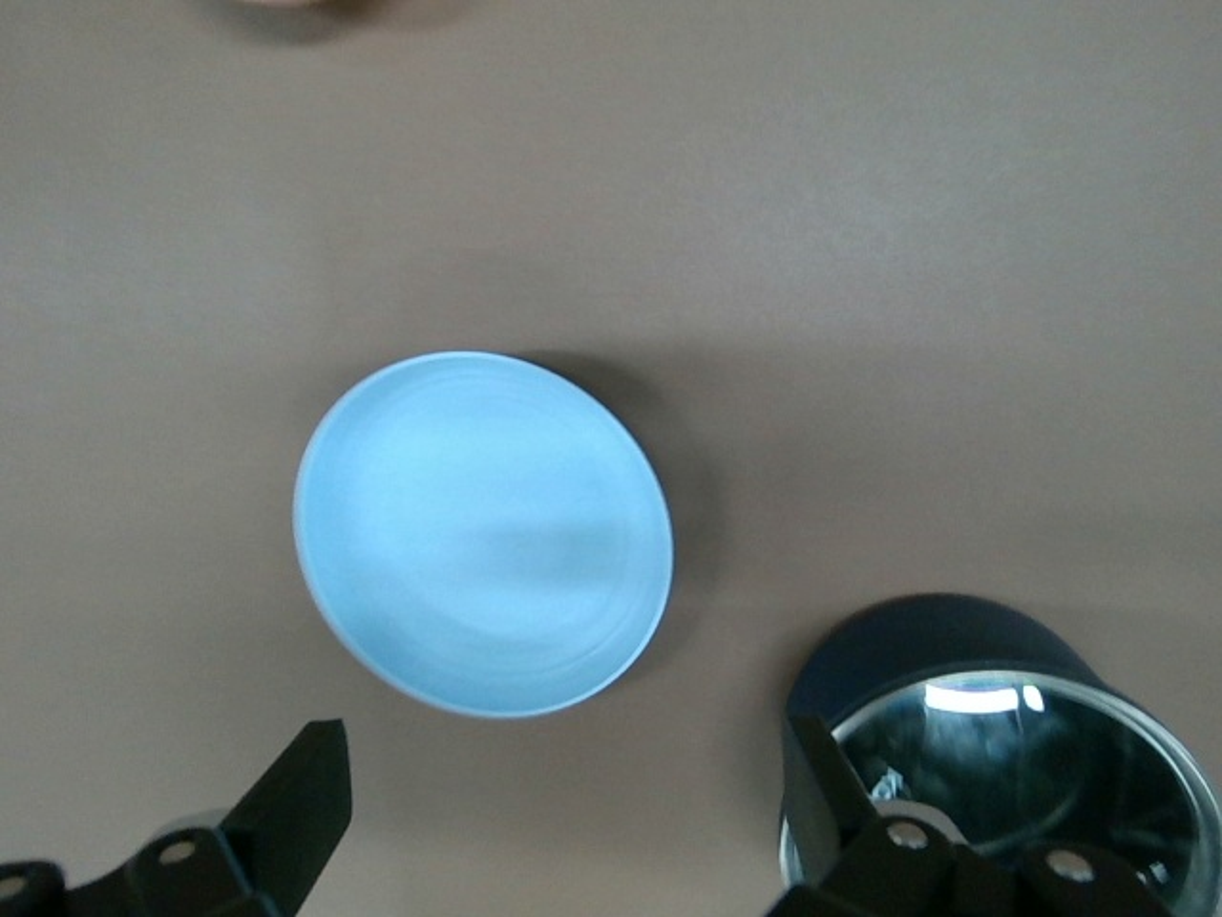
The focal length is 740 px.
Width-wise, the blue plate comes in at 199 mm.
